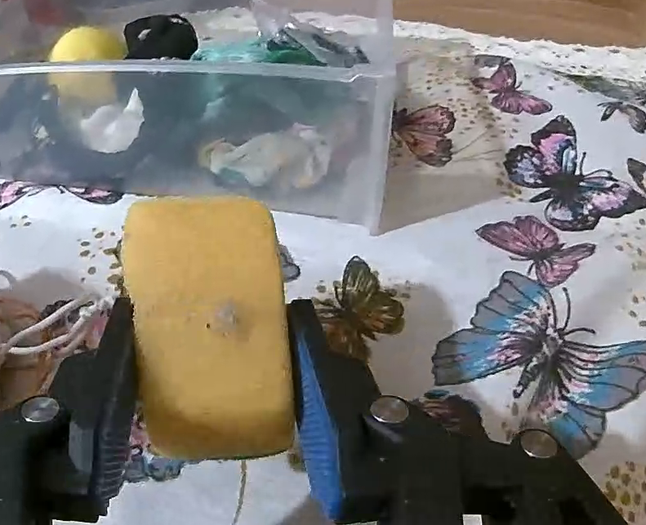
<question>What's the range from the camera to the butterfly cloth at x=591, y=273? Reply in plain English.</question>
<answer>Looks like 185mm.</answer>
<question>Tell me how far into the scene point x=376, y=267 sits, measured from the camera. Reply in plain English.</question>
<answer>203mm from the camera.</answer>
<question>What depth would a depth sensor at the camera report for point x=297, y=77? Reply in plain English.</question>
<answer>Estimated at 169mm.</answer>
<question>Find the depth of the yellow sponge at x=207, y=322. Reply in plain English.</question>
<answer>102mm from the camera.</answer>
